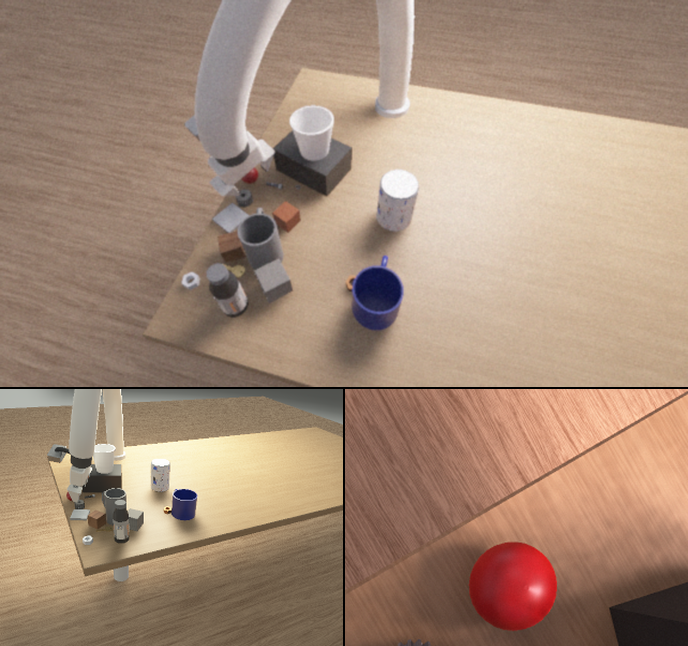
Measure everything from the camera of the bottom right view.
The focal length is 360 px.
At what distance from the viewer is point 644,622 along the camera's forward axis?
170 millimetres

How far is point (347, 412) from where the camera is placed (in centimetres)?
90.5

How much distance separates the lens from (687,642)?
0.145m

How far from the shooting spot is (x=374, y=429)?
91.8 centimetres

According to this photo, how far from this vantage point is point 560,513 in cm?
19.8

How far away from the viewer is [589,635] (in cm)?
19.3

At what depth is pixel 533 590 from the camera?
0.481 feet

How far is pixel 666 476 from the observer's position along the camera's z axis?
0.221m

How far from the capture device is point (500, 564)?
149 millimetres
